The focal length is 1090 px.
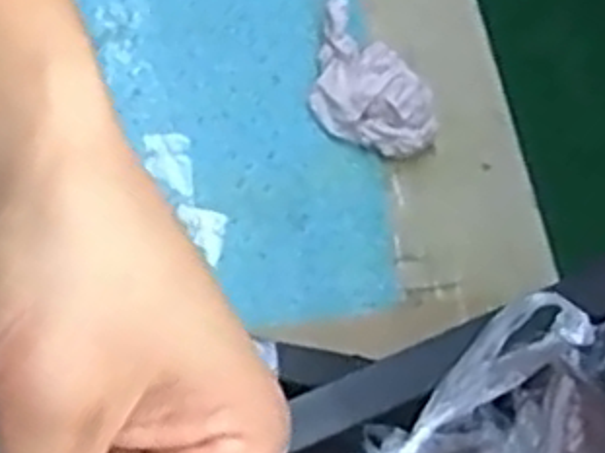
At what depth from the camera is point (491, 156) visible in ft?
2.100

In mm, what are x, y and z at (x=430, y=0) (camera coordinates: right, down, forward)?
(74, -134, 668)

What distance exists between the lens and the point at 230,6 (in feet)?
2.110

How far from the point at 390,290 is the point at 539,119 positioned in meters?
0.141

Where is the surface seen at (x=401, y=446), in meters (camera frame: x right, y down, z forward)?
(0.033, 0.076, 0.391)

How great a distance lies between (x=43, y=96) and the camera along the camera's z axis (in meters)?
0.246

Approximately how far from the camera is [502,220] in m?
0.629

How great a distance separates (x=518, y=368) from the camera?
1.264ft

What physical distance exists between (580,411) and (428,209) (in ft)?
0.763

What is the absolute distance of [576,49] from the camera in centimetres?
67.6

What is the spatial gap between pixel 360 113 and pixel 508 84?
0.110 metres

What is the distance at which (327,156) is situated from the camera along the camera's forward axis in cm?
61.9

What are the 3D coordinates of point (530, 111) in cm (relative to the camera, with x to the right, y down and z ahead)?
(12.8, -6.7, 66.1)

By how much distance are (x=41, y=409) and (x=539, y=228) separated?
0.459 meters

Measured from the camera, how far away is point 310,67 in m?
0.626

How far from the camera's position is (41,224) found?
0.226 meters
